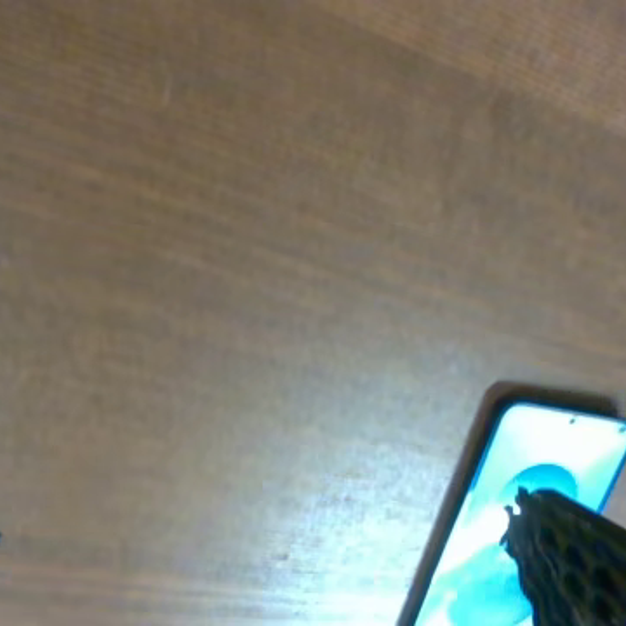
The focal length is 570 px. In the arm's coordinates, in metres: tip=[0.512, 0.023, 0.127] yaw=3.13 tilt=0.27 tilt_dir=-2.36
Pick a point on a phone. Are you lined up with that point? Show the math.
Phone: at (550, 437)
Going straight down, the gripper lands at: (197, 311)
Gap right in the picture ≈ 0.163 m
Gap up in the picture ≈ -0.066 m
Picture right, in the arm's axes = (cos(yaw), sin(yaw)) = (cos(3.13), sin(3.13)) = (-1.000, 0.012)
Picture up, in the arm's axes = (-sin(yaw), cos(yaw)) = (-0.012, -1.000)
Move = gap right × picture right + gap up × picture up = 0.163 × (-1.000, 0.012) + (-0.066) × (-0.012, -1.000) = (-0.162, 0.068) m
New position = tip + move = (0.512, 0.023) + (-0.162, 0.068) = (0.350, 0.091) m
Distance to move = √((-0.162)² + 0.068²) = 0.176 m
Lined up (within 0.02 m)? 0.176 ≥ 0.02, so no
